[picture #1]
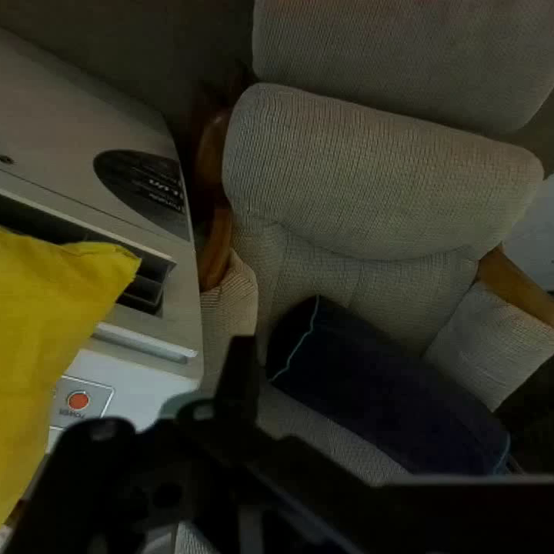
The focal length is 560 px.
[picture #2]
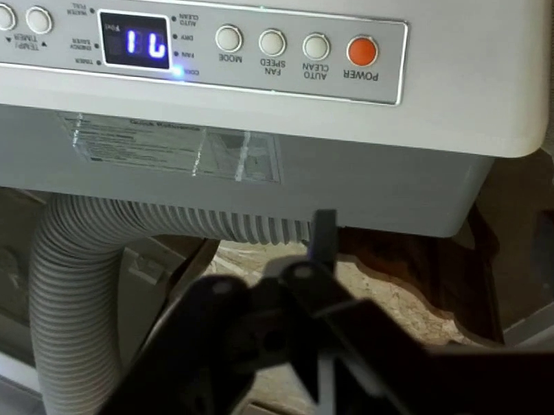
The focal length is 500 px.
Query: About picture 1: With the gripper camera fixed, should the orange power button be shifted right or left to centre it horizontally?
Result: Right
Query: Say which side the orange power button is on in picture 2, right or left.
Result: Right
